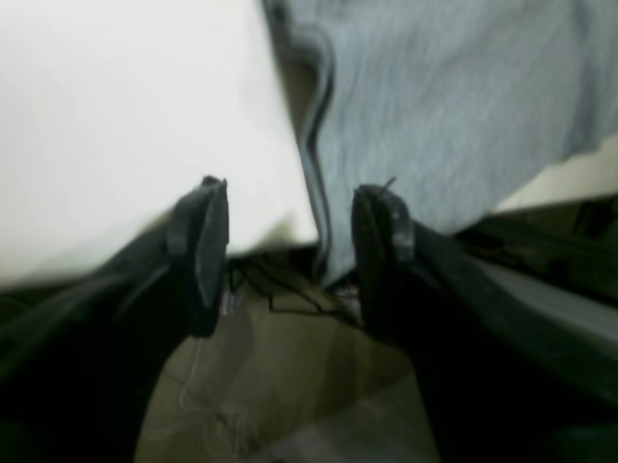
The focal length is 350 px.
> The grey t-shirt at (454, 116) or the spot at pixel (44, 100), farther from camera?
the grey t-shirt at (454, 116)
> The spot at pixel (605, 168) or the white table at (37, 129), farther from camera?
the spot at pixel (605, 168)
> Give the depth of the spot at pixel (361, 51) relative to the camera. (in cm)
15.3 cm
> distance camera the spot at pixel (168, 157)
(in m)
0.121 m
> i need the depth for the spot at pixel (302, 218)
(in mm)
161 mm
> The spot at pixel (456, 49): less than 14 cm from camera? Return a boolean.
false
